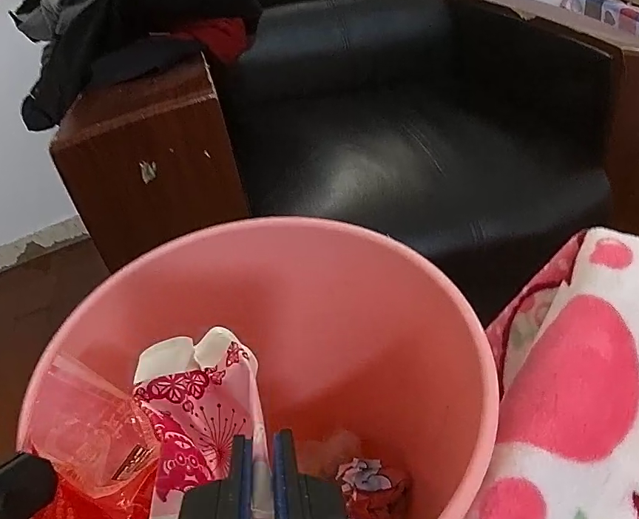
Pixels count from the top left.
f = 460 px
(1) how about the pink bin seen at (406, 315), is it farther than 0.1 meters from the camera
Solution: yes
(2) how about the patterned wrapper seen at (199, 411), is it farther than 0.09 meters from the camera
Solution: yes
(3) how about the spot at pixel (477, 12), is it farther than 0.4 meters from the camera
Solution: yes
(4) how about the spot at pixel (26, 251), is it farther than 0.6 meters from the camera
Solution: yes
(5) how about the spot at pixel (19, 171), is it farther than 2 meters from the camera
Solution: no
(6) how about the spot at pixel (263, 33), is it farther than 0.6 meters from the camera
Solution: yes
